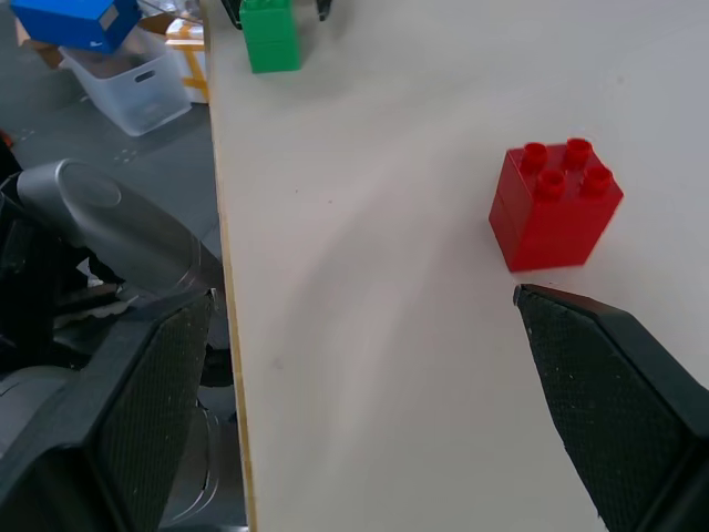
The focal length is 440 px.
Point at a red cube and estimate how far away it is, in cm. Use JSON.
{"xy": [557, 196], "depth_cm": 14.9}
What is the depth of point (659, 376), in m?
0.063
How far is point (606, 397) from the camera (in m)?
0.070
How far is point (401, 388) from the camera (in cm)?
15.1
